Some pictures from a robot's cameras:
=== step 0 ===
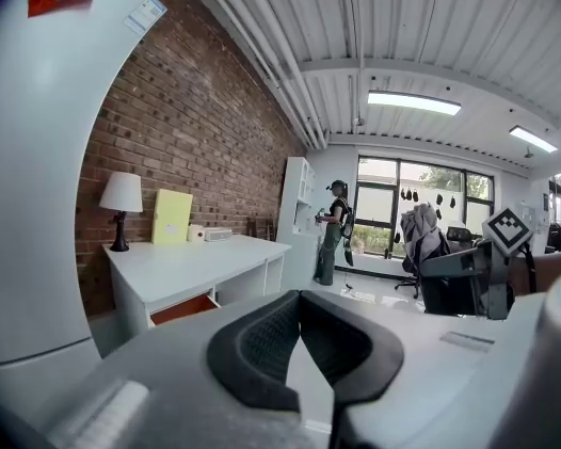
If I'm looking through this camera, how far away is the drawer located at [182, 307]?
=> 1.9 ft.
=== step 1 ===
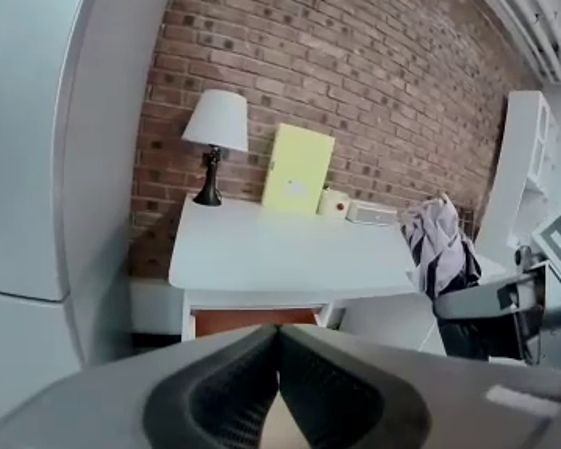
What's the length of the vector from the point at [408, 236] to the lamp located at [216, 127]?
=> 1.9 ft.
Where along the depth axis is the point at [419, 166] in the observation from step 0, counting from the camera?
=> 8.8 ft.
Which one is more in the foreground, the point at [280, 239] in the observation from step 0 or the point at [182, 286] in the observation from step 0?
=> The point at [182, 286] in the observation from step 0.
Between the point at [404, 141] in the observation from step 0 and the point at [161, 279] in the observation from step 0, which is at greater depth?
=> The point at [404, 141] in the observation from step 0.
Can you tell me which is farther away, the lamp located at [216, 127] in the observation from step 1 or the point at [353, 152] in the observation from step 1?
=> The point at [353, 152] in the observation from step 1.
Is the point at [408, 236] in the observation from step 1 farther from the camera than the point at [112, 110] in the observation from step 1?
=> No.
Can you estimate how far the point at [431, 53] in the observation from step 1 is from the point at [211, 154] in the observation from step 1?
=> 4.2 ft.
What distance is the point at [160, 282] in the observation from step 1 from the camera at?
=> 3.0 ft.
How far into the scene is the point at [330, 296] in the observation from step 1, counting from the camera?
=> 1.6 ft.
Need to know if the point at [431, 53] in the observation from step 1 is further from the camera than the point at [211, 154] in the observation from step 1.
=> Yes.
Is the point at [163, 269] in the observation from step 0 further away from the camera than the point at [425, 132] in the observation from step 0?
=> No.
